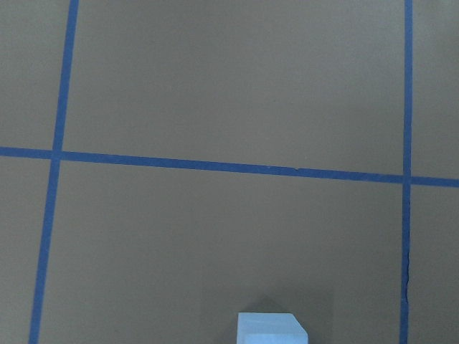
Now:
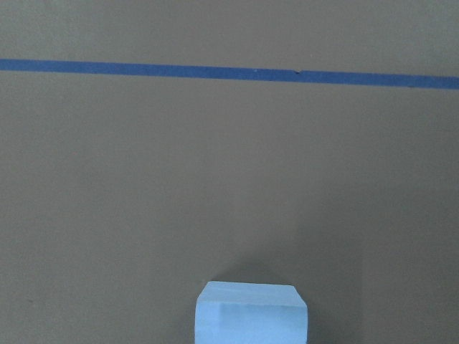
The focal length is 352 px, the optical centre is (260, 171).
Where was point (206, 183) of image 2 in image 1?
[236, 246]
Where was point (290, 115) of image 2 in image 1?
[291, 199]
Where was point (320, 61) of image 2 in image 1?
[311, 162]
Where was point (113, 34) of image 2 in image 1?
[168, 136]
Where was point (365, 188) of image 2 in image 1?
[338, 248]
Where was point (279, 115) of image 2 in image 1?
[284, 199]
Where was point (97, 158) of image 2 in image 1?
[159, 228]
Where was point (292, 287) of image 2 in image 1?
[292, 314]
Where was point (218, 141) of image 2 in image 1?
[244, 217]
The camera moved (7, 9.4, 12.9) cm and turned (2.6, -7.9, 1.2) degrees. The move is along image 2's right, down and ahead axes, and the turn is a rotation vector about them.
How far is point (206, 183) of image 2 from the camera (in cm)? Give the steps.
Same point in image 1: (236, 246)
Lens distortion: small
Corrected for the turn = (236, 246) rotated by (-2.6, 7.9, -1.2) degrees = (286, 263)
Disparity in x = 286 - 206 = 80 px
Pixels from centre = 286 - 260 = 26 px
Depth = (focal length × move right - pixels from centre × move ahead) / disparity = (352 × 7 - 26 × 12.9) / 80 = (2464 - 335.4) / 80 = 2128.6 / 80 = 26.6 cm
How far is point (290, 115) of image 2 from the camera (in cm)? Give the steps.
Same point in image 1: (291, 199)
Lens distortion: small
Corrected for the turn = (291, 199) rotated by (-2.6, 7.9, -1.2) degrees = (342, 215)
Disparity in y = 215 - 115 = 100 px
Pixels from centre = 215 - 171 = 44 px
Depth = (focal length × move down - pixels from centre × move ahead) / disparity = (352 × 9.4 - 44 × 12.9) / 100 = (3308.8 - 567.6) / 100 = 2741.2 / 100 = 27.4 cm
